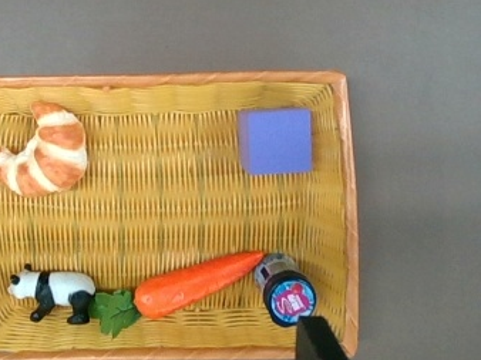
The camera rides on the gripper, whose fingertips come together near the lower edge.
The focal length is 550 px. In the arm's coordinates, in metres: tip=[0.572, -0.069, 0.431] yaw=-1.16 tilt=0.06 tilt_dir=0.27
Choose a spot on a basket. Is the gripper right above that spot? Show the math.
Basket: at (165, 198)
Going straight down, the gripper lands at: (156, 188)
Offset right in the image ≈ 0.010 m
Offset up in the image ≈ -0.011 m
Image right, in the arm's axes = (cos(yaw), sin(yaw)) = (cos(-1.16), sin(-1.16)) = (0.399, -0.917)
Image up, in the arm's axes = (-sin(yaw), cos(yaw)) = (0.917, 0.399)
Move = offset right × image right + offset up × image up = 0.010 × (0.399, -0.917) + (-0.011) × (0.917, 0.399) = (-0.006, -0.014) m
Goal = tip + move = (0.572, -0.069) + (-0.006, -0.014) = (0.566, -0.083) m
Distance to move = √((-0.006)² + (-0.014)²) = 0.015 m
Lined up (within 0.02 m)? 0.015 < 0.02, so yes
